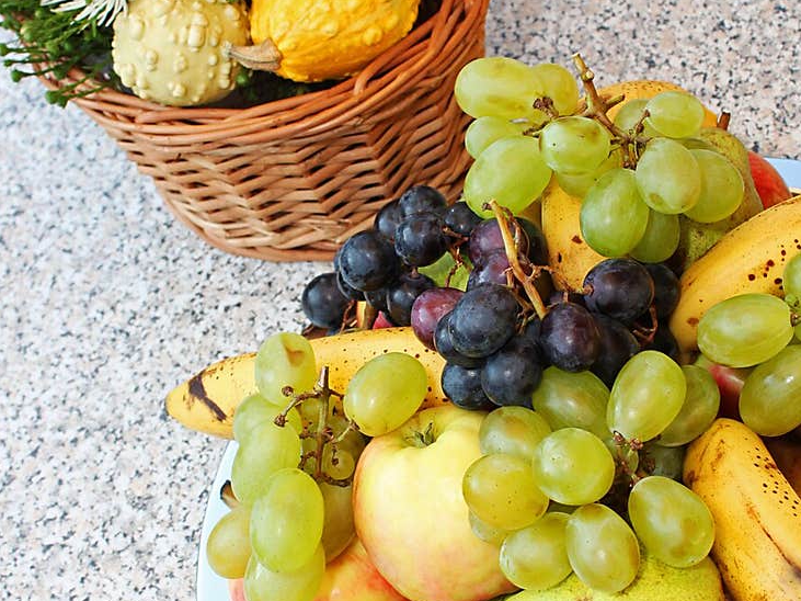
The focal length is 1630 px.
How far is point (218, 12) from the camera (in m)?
0.742
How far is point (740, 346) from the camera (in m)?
0.561
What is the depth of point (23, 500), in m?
0.788
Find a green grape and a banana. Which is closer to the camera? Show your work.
Green grape: at (744, 329), depth ≈ 55.8 cm
Banana: at (329, 352), depth ≈ 65.5 cm
Comparison: 55.8 < 65.5
Closer to the camera: green grape
